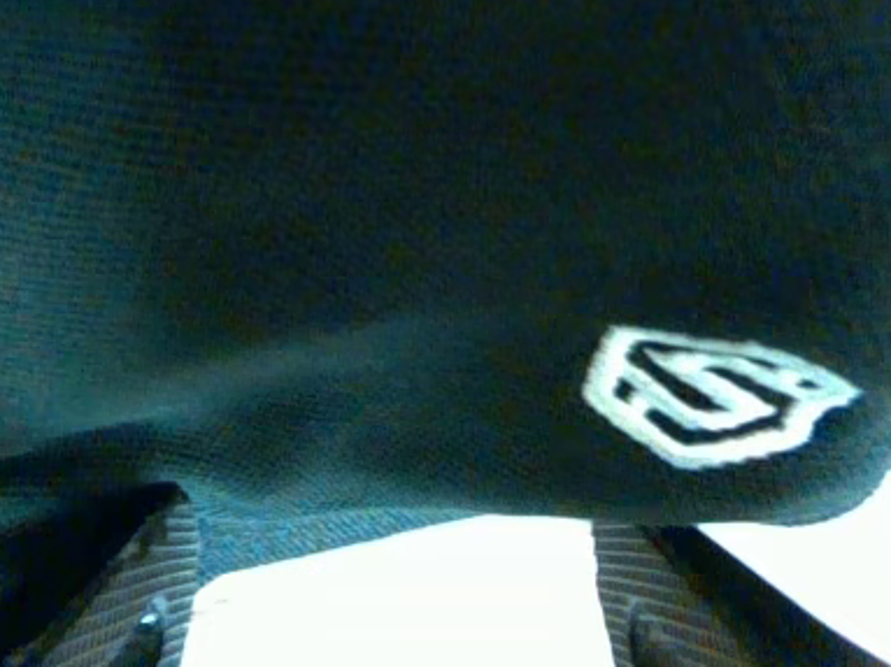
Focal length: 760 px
Query: The logo at (717,403) sits toward which compass direction, east or west, if this photo was taken with the camera level and looking south?
A) west
B) east
Result: A
Query: Which edge of the photo, right or left, is the black fabric at (201,140) nearer to?
A) left
B) right
Result: A
